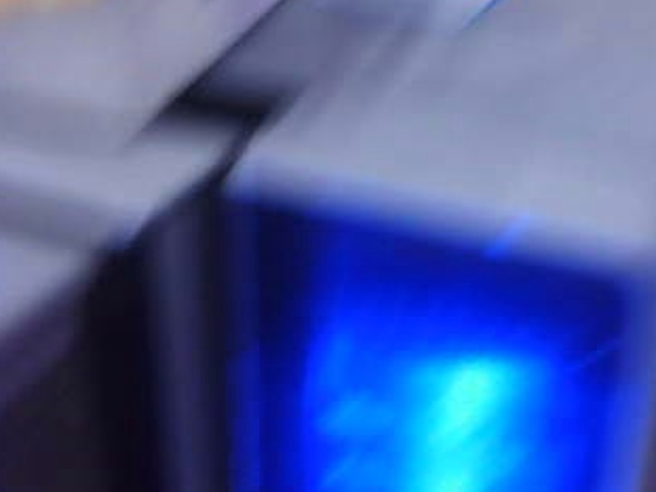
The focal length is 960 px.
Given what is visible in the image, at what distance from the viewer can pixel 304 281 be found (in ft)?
0.594

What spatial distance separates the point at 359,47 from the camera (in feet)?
0.775

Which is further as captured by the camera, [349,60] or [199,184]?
[349,60]

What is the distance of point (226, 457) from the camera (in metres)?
0.208

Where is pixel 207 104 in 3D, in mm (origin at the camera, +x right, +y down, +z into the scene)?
(-25, -30, 208)

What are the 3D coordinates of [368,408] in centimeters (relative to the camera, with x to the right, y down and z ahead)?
(0.8, 3.1, 19.1)

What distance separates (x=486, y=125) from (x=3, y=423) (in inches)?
4.13

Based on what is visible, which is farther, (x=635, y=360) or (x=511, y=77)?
(x=511, y=77)

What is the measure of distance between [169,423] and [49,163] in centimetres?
5.4

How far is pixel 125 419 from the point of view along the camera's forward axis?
0.186m

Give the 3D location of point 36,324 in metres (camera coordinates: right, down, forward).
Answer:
(-0.045, 0.012, 0.162)

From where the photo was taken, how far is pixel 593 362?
17.0 centimetres

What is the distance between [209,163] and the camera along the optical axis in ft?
0.612

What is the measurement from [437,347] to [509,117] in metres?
0.057

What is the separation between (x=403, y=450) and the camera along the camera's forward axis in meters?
0.194

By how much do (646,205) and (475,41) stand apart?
8.5 cm

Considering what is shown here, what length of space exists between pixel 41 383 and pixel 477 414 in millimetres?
76

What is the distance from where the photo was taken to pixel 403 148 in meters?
0.192

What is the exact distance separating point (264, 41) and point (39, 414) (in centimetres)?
10.8

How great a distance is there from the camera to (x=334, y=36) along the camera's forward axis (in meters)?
0.243
